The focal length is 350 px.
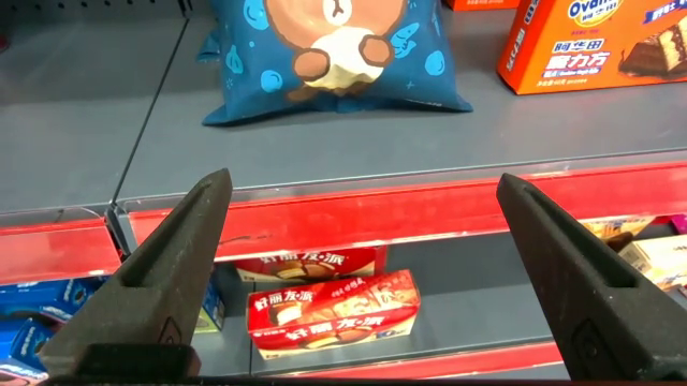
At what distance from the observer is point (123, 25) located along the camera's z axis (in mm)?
392

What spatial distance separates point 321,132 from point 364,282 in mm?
293

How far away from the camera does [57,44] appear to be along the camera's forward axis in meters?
0.37

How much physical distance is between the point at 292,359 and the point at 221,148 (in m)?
0.39

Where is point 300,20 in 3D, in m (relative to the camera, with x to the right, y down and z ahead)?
(-0.025, -0.101, 0.210)

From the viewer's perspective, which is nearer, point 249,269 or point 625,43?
point 625,43

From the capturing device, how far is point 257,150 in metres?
0.25

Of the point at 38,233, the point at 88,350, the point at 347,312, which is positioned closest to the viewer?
the point at 88,350

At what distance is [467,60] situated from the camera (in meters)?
0.33

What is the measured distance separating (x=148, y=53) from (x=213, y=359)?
1.389 feet

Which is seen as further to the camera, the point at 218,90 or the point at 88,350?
the point at 218,90

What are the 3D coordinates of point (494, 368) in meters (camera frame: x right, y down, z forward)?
(0.245, 0.285, 0.559)

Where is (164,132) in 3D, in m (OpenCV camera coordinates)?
(-0.134, -0.044, 0.268)

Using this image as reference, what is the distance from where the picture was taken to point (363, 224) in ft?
0.78

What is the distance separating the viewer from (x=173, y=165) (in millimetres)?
243

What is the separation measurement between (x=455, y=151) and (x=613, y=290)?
177 millimetres

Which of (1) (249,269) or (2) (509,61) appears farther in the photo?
(1) (249,269)

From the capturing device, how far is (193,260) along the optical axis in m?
0.09

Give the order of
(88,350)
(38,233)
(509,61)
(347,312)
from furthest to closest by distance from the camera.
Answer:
1. (347,312)
2. (509,61)
3. (38,233)
4. (88,350)

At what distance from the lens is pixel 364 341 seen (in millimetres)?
534

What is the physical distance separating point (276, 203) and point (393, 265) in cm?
41.5

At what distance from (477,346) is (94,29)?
2.122 feet

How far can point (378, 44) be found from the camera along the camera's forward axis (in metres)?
0.22
